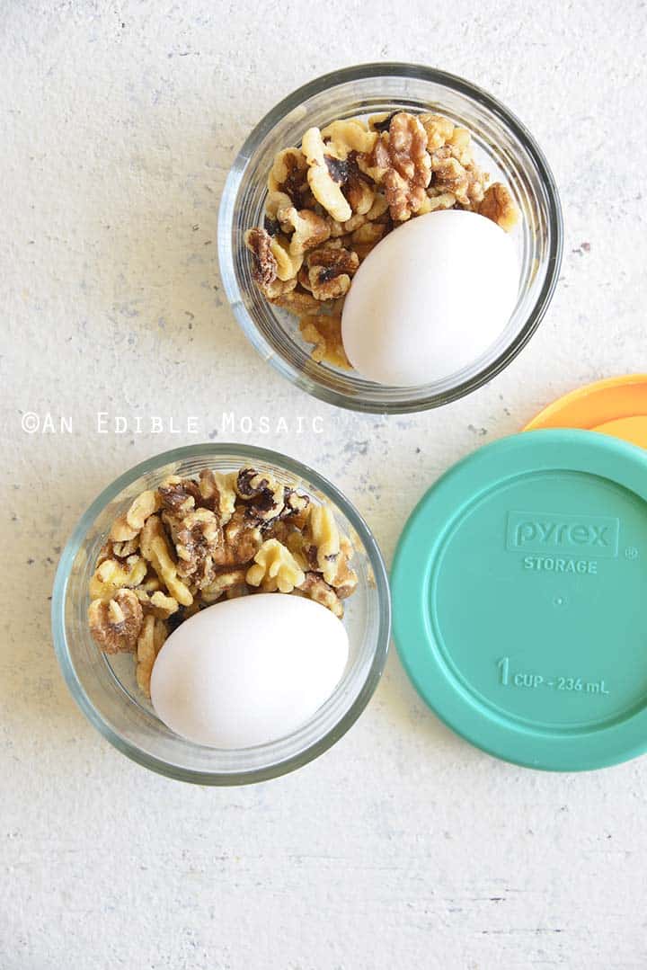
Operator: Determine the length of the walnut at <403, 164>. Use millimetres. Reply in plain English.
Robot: Looks like 30 millimeters.
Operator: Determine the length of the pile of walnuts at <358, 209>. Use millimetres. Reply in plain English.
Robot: Looks like 74 millimeters.
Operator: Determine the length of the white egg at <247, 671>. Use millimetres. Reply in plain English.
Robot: Looks like 56 millimeters.
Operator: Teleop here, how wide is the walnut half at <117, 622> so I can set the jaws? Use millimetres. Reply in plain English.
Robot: Looks like 16 millimeters.
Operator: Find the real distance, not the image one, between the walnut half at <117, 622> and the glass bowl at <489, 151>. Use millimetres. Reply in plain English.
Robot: Roughly 179 millimeters.
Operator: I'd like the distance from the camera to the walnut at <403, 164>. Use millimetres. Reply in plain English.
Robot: Depth: 374 millimeters.
